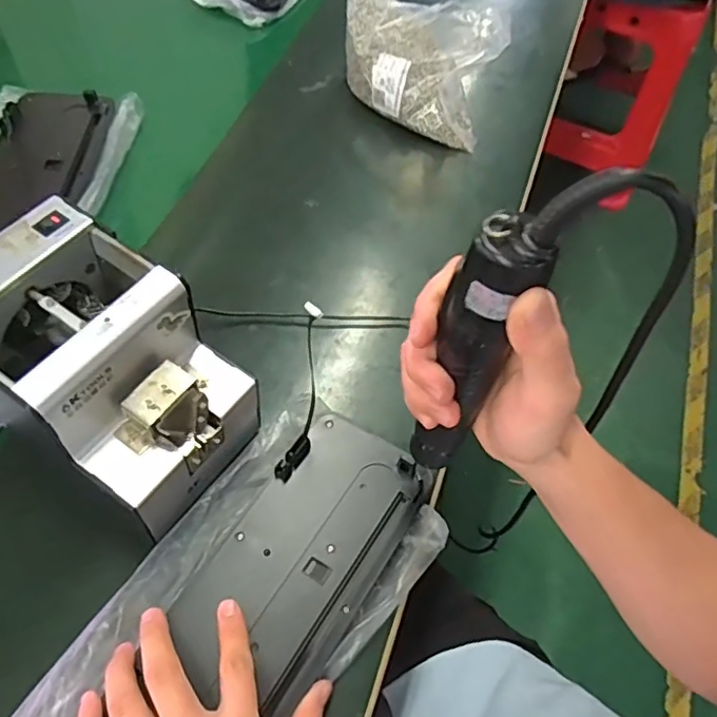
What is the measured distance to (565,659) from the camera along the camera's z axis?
3.402ft

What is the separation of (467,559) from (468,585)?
0.048 metres

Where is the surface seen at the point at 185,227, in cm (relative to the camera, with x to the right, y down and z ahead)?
(-17.1, -12.5, 60.9)

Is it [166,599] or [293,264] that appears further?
[293,264]

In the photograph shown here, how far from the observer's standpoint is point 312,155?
0.699 metres

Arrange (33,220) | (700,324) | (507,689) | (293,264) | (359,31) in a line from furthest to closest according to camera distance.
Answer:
(700,324) → (359,31) → (293,264) → (507,689) → (33,220)

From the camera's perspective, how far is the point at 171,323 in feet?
1.331

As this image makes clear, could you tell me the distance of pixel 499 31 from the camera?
0.671 m

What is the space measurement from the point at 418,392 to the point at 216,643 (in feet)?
0.706

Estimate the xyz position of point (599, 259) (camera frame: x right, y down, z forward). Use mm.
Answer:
(571, -226, 1518)

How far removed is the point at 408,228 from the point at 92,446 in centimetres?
41.2

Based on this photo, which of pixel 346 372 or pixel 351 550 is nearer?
pixel 351 550

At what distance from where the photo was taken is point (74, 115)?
68.0cm

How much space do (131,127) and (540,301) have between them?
56.2 centimetres

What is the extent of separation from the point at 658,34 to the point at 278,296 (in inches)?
50.36

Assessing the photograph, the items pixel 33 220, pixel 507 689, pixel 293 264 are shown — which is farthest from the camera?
pixel 293 264

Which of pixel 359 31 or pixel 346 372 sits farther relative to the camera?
pixel 359 31

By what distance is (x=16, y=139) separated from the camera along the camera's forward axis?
2.128 feet

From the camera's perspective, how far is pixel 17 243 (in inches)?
15.67

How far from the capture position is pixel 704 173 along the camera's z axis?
1829mm

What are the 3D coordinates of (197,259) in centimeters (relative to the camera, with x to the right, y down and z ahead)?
(-15.5, -9.1, 59.1)

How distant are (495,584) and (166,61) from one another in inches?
42.87

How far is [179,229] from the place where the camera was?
60.6cm
